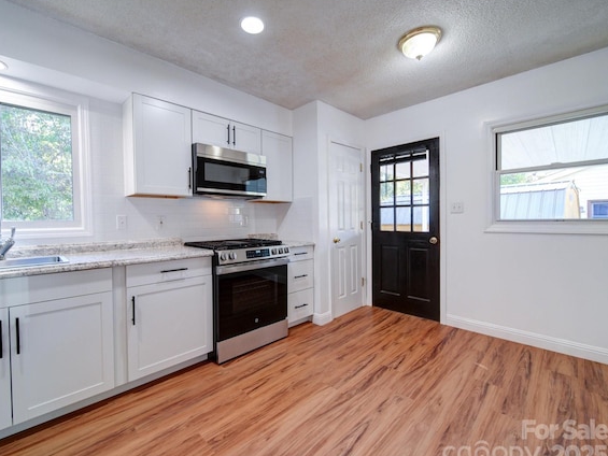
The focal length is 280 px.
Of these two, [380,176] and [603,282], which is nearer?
[603,282]

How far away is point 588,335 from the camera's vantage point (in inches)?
96.4

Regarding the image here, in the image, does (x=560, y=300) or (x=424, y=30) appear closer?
(x=424, y=30)

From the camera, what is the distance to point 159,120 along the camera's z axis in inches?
88.7

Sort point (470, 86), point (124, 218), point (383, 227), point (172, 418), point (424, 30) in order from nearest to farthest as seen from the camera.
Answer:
point (172, 418) → point (424, 30) → point (124, 218) → point (470, 86) → point (383, 227)

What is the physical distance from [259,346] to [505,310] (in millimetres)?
2395

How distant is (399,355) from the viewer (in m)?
2.47

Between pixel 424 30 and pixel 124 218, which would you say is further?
pixel 124 218

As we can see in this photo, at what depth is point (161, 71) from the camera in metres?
2.26

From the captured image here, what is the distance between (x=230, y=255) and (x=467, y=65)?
2631mm

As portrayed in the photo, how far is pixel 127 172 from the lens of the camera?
2.27 meters

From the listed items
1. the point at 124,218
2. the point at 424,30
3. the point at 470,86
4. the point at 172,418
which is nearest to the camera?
the point at 172,418

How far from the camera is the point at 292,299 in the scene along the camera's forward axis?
2.93 metres

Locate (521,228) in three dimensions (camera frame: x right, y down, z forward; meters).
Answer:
(2.02, 0.00, 2.72)

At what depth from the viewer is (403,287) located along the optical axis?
347 centimetres

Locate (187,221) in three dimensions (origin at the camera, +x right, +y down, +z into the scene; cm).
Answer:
(-119, -7, 274)

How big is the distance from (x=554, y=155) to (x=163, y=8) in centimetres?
336

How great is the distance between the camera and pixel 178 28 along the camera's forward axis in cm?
188

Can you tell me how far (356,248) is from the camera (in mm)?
3634

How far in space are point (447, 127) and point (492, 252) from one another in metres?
1.39

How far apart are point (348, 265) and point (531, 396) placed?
194cm

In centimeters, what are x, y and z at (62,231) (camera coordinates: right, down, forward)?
(-188, 3, 205)

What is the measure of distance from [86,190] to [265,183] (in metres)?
1.58
